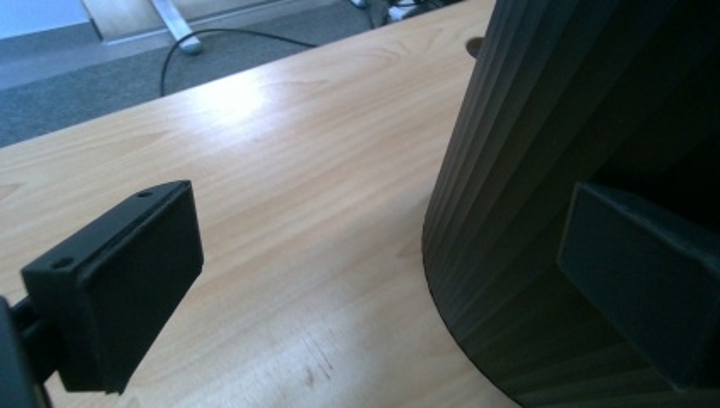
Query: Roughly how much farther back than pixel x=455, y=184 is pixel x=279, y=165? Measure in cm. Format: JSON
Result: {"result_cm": 9.4}
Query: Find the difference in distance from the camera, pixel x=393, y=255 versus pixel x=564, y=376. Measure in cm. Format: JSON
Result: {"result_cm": 9.5}
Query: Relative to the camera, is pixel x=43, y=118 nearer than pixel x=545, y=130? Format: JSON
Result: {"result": false}
